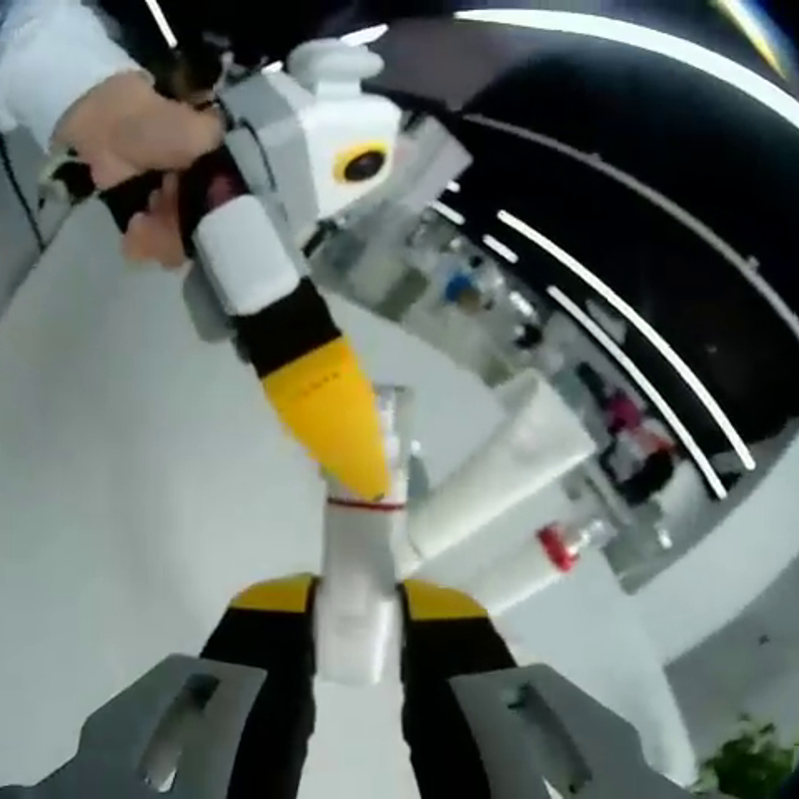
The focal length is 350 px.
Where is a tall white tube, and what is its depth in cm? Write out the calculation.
Position in the image: (358, 608)
Endpoints: (324, 532), (399, 537)
Apparent size = √((399 − 324)² + (537 − 532)²) = 75 px
Real size ≈ 2.3 cm
Distance = focal length × real size / apparent size = 350 × 2.3 / 75 = 10.7 cm
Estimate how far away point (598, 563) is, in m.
0.695
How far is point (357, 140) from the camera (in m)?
0.112
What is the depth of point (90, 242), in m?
0.293
